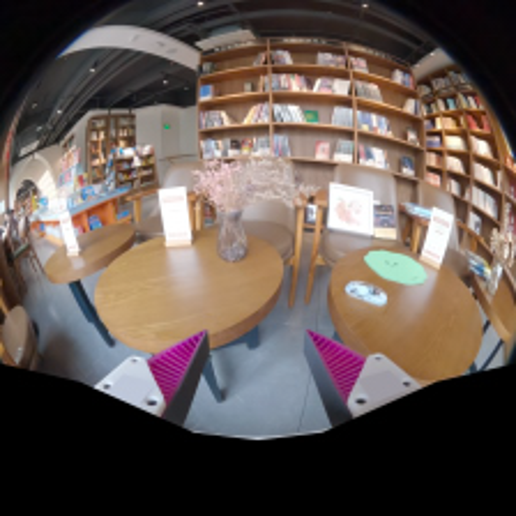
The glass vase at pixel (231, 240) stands 0.138 m high.
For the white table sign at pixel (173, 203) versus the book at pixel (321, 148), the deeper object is the book.
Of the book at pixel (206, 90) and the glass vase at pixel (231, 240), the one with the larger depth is the book.
